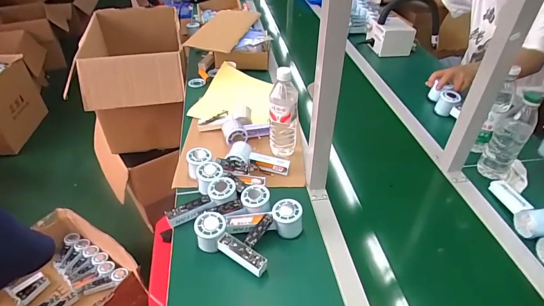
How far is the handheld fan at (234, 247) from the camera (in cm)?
63.2
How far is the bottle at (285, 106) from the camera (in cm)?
79.7
